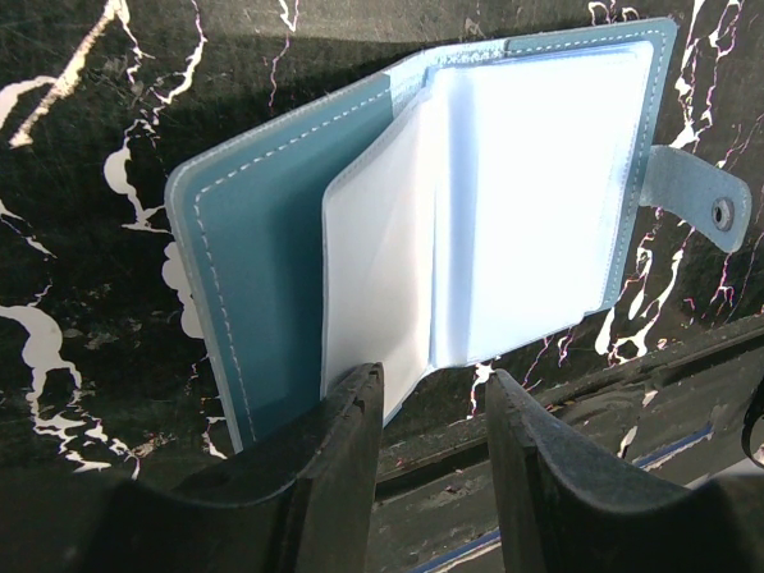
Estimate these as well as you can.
Robot, how far forward along the gripper's pointing direction is the wallet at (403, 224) from your fingertips? Report lengths in inches.
=> roughly 1.1 inches
How far does the wallet sit to either side of the jaws? Report lengths in inches.
=> 0.3 inches to the left
